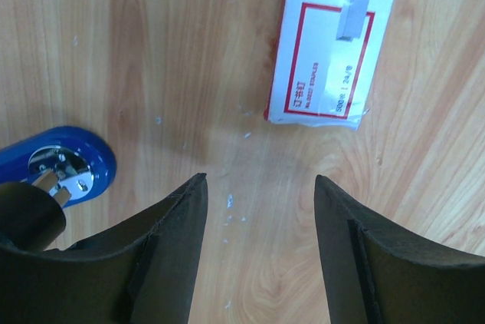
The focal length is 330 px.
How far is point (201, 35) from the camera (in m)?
0.132
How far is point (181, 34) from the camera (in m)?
0.132
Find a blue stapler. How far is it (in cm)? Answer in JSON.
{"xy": [1, 166], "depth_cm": 14.6}
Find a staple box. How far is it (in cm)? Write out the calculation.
Location: (331, 47)
Edges: (280, 30), (381, 46)
Apparent span = √((381 - 280)² + (46 - 30)²) = 102 px
Physical span ≈ 3.8 cm
Depth = focal length · physical span / apparent span = 330 · 3.8 / 102 = 12.3 cm
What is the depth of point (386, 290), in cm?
6.5
